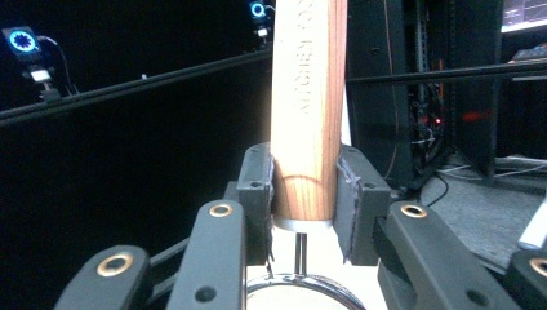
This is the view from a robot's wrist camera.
In this image, is the handle over 3.8 cm away from the camera? True or false? Answer: true
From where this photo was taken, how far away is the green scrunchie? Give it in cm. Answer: I don't see a green scrunchie.
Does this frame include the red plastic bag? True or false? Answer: false
